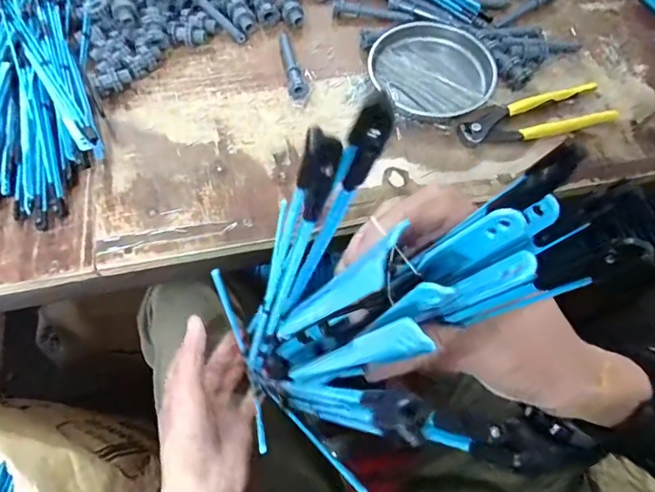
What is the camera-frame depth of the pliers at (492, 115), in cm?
48.5
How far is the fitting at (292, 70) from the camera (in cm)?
50.6
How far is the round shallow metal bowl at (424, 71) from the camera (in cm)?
51.0
